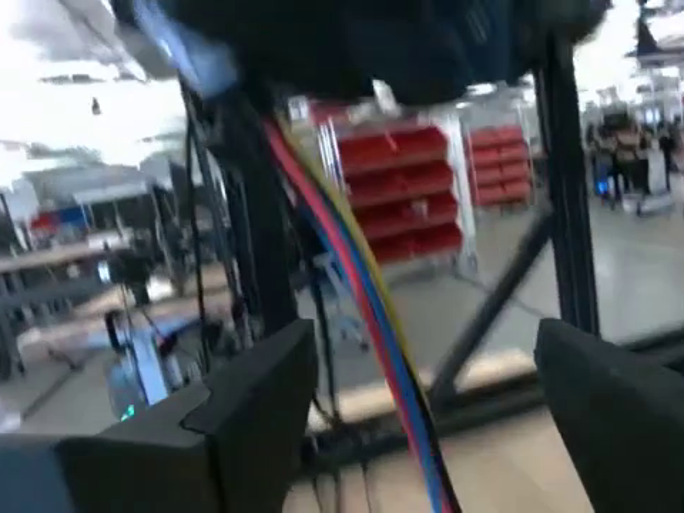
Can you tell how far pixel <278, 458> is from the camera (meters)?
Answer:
0.077 meters
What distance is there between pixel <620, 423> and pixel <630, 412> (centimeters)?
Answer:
0.4 centimeters
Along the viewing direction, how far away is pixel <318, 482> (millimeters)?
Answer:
488 millimeters
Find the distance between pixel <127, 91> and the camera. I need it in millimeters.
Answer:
3630 millimeters
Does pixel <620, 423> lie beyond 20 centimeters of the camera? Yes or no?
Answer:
no
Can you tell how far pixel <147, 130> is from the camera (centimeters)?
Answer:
370.9 centimeters
